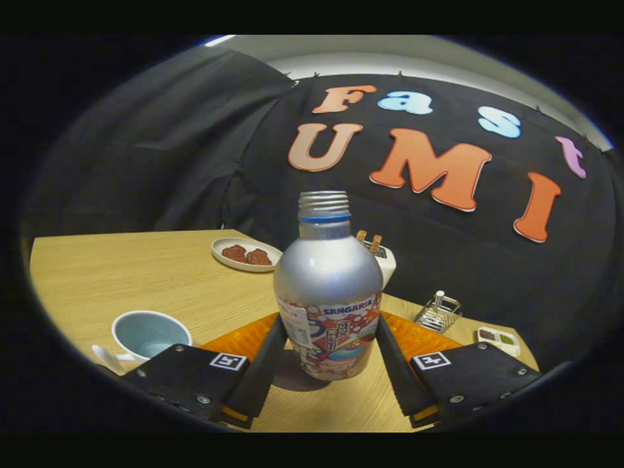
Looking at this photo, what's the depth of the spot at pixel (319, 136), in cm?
~83.9 centimeters
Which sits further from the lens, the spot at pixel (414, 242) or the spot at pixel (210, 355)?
The spot at pixel (414, 242)
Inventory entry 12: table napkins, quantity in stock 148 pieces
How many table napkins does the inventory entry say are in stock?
The entry lists 148 pieces in stock.
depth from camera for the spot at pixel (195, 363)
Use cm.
~6.5 centimeters
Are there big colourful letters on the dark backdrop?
Yes, large colourful letters are fixed to the dark backdrop.
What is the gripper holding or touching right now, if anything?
It has a silver metal bottle with a colourful label between its fingers.
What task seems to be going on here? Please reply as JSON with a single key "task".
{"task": "grasping or moving a metal bottle on a wooden table"}
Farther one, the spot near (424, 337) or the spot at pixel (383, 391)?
The spot at pixel (383, 391)
